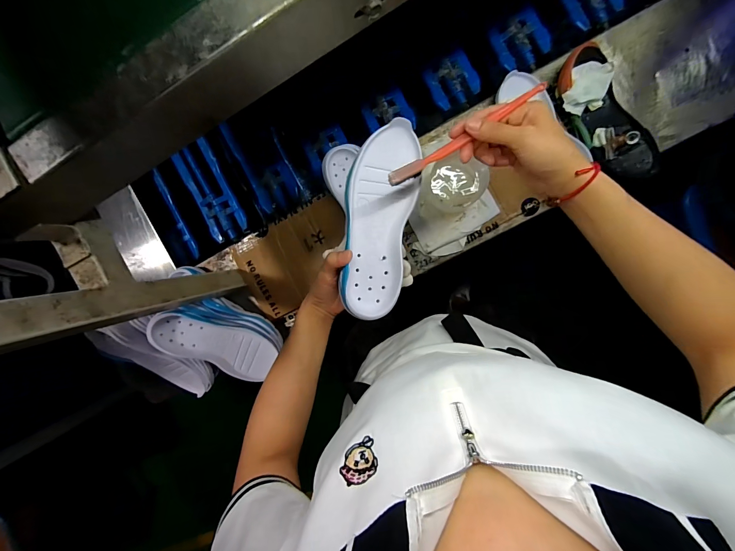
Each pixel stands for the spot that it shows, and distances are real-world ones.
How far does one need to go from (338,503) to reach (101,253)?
39.5 centimetres

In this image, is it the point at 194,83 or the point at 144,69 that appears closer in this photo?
the point at 144,69

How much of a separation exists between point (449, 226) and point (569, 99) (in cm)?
28.3

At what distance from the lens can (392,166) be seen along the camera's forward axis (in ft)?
1.273

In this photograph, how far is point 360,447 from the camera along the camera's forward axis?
0.773ft

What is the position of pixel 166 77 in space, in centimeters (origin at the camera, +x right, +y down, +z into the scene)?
(-16.4, -16.2, 25.2)

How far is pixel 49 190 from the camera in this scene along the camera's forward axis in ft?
0.970

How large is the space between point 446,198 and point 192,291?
46.6cm

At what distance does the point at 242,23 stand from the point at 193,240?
1.973ft

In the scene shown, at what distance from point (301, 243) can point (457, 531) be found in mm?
541

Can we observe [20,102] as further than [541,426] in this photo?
Yes

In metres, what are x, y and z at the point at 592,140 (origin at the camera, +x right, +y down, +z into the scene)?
(0.396, -0.238, 0.544)

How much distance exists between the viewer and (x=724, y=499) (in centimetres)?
15.8

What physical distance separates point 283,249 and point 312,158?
20.2 centimetres

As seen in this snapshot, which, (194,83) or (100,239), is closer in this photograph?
(194,83)

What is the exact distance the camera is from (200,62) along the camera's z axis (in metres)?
0.250

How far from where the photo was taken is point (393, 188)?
0.396 m

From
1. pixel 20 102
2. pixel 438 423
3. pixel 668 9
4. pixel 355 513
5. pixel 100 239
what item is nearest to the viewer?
pixel 355 513

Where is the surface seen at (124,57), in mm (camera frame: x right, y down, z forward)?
(-200, -180, 253)

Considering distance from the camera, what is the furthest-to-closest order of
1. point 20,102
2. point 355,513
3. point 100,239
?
point 100,239
point 20,102
point 355,513

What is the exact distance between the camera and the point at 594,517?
0.152 meters

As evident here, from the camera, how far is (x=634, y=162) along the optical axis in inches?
21.42

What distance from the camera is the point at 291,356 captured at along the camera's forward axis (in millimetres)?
408
